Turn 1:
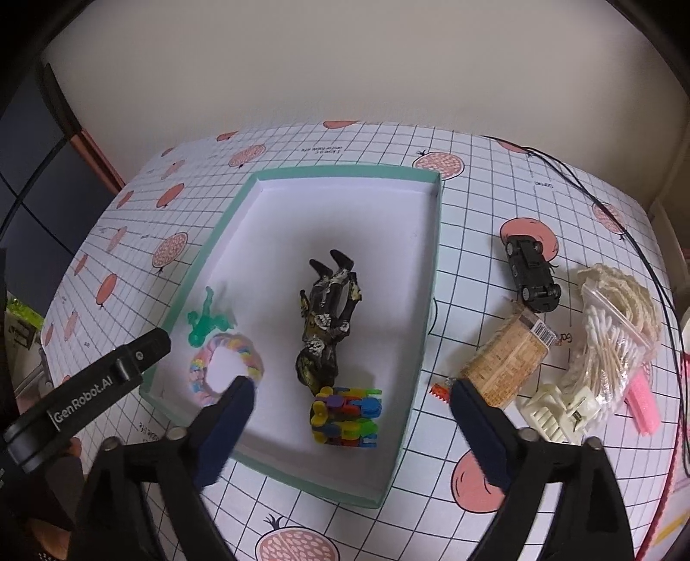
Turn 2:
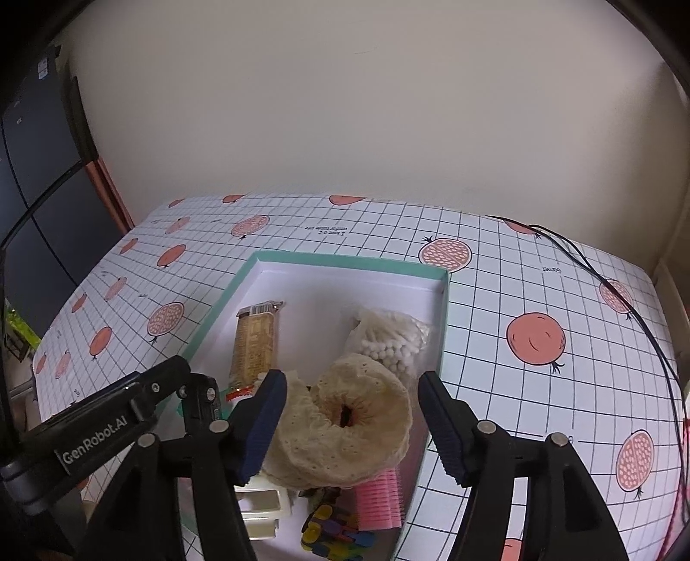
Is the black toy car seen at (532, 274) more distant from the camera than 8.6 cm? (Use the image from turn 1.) Yep.
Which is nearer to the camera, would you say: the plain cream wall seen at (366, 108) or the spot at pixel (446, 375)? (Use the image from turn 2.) spot at pixel (446, 375)
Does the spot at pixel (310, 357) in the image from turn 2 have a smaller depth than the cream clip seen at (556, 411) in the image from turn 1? Nope.
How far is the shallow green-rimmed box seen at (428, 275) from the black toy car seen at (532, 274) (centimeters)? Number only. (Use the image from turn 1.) 9.3
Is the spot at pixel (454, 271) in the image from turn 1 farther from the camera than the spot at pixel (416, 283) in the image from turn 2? Nope.
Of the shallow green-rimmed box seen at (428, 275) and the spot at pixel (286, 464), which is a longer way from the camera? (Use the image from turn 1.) shallow green-rimmed box seen at (428, 275)
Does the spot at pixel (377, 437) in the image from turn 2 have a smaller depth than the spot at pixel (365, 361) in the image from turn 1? Yep.
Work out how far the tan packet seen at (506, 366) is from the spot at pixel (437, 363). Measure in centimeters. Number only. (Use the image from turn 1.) 5.6
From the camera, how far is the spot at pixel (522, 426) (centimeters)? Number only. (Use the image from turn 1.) 14.6
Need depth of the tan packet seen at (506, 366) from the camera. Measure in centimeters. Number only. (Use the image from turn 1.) 15.1
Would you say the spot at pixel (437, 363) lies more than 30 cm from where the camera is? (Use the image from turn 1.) Nope.
